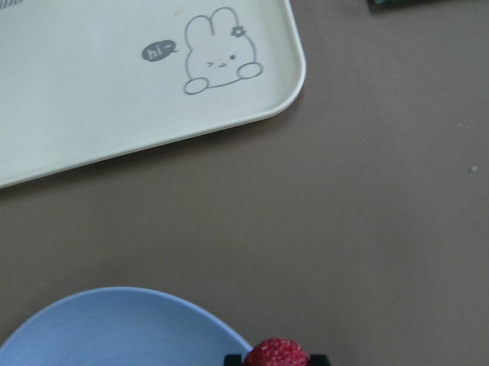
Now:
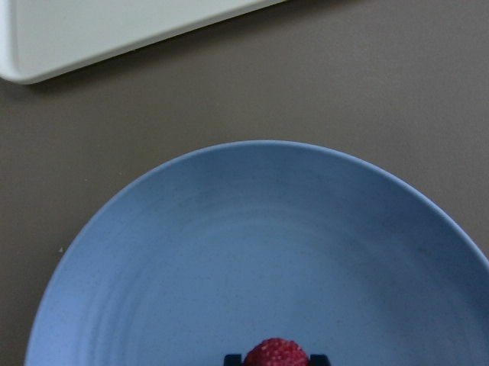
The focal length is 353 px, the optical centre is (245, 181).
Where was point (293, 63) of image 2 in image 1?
[183, 192]
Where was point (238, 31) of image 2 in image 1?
[141, 157]
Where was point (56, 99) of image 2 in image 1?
out of view
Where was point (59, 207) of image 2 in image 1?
out of view
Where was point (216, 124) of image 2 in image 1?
[118, 242]
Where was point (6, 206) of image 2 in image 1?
out of view
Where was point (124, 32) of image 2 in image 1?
[48, 149]
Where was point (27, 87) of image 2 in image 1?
out of view
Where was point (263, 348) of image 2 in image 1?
on the gripper
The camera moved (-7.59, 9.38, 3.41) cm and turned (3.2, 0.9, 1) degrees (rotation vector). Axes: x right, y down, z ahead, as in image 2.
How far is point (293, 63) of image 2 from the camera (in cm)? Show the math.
Match in image 1: (183, 192)
Lens distortion: small
With the camera's turn undone = (183, 192) rotated by (-3.2, -0.9, -1) degrees = (177, 213)
Shift in y = 213 - 63 = 150 px
Pixels from centre = 213 - 181 = 32 px
Depth = (focal length * move down - pixels from centre * move ahead) / shift = (353 * 9.38 - 32 * 3.41) / 150 = (3311.14 - 109.12) / 150 = 3202.02 / 150 = 21.3 cm
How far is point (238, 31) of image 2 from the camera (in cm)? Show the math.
Match in image 1: (141, 157)
Lens distortion: small
With the camera's turn undone = (141, 157) rotated by (-3.2, -0.9, -1) degrees = (135, 179)
Shift in y = 179 - 31 = 148 px
Pixels from centre = 179 - 181 = -2 px
Depth = (focal length * move down - pixels from centre * move ahead) / shift = (353 * 9.38 - (-2) * 3.41) / 148 = (3311.14 - (-6.82)) / 148 = 3317.96 / 148 = 22.4 cm
